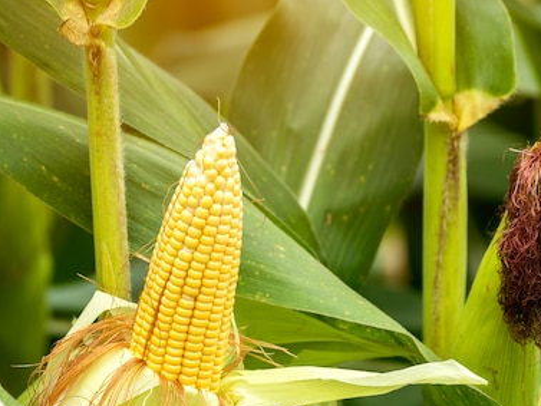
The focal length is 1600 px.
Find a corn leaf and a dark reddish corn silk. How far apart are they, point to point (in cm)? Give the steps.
Corn leaf: pixel (330, 119), depth ≈ 102.4 cm
Dark reddish corn silk: pixel (533, 244), depth ≈ 76.0 cm
Difference in the image plane ≈ 12.2 cm
Depth difference = 102.4 - 76.0 = 26.4 cm
Total distance = sqrt(difference in the image plane^2 + depth difference^2) = sqrt(12.2^2 + 26.4^2) = 29.1 cm
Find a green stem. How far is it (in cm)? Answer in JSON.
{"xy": [108, 167], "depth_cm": 76.8}
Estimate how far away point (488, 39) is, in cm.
89.3
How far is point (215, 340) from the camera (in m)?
0.743
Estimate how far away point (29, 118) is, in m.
0.825
